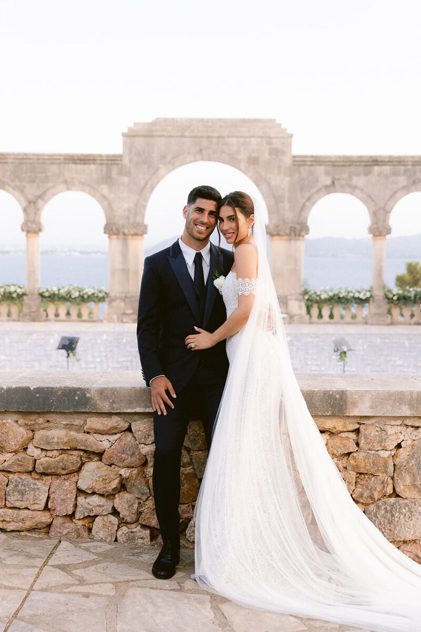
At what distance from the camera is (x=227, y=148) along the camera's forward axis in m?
18.1

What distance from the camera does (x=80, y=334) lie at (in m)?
15.3

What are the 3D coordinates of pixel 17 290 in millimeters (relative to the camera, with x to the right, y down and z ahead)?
(-5975, -774, 18781)

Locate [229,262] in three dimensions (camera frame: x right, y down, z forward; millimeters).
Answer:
(110, -318, 3572)

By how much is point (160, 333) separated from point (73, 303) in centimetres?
1573

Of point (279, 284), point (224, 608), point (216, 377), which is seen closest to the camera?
point (224, 608)

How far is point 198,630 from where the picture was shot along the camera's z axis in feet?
8.34

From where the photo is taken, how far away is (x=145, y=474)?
3512mm

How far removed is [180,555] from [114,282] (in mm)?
15530

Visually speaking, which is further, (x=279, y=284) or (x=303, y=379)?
(x=279, y=284)

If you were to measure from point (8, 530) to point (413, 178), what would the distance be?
686 inches

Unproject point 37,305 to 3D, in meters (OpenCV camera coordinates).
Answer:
(-5.27, -0.33, 18.47)

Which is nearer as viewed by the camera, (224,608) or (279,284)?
(224,608)

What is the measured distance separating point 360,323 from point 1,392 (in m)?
16.4

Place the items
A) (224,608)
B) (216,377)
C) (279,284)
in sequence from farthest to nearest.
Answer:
(279,284)
(216,377)
(224,608)

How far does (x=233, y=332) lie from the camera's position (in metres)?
3.23

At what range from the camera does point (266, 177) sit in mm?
18328

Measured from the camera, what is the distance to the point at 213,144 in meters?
18.1

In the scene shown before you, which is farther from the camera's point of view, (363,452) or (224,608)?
(363,452)

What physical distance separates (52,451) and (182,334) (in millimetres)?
1015

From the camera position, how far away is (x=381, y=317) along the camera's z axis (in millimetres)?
18469

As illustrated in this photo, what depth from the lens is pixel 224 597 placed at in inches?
111

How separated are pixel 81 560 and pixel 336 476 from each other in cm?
141
